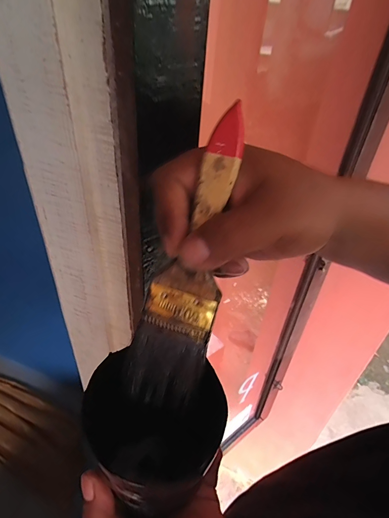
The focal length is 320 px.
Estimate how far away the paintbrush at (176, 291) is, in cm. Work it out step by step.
Edge pixels: (237, 100), (159, 408)
Actual size across the line of sight ≈ 17.8 cm
Size in the image = √((237 - 159)² + (408 - 100)²) = 318 px
Distance = focal length × actual size / size in the image = 320 × 17.8 / 318 = 17.9 cm
